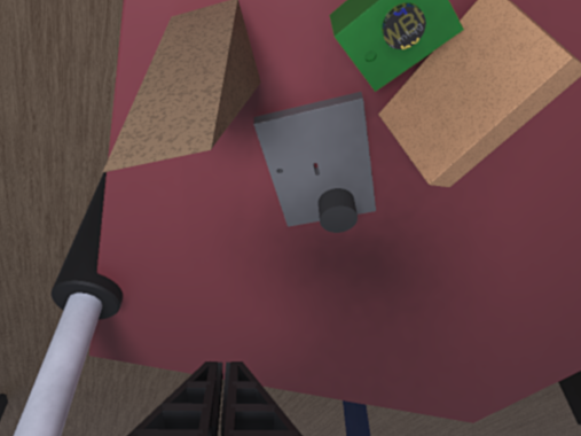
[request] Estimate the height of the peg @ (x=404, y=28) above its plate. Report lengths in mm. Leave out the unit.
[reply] 7
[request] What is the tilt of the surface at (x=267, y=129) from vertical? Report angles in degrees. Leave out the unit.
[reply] 90
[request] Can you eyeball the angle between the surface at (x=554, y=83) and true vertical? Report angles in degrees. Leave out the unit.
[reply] 64
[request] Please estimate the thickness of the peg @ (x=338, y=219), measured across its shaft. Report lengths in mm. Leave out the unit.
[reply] 37
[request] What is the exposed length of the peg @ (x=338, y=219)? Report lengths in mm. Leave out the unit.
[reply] 26
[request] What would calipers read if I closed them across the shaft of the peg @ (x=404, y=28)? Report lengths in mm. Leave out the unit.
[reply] 26
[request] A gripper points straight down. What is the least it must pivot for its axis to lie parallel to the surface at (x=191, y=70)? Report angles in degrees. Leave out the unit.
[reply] 0
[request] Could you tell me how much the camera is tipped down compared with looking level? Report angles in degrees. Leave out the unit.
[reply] 46
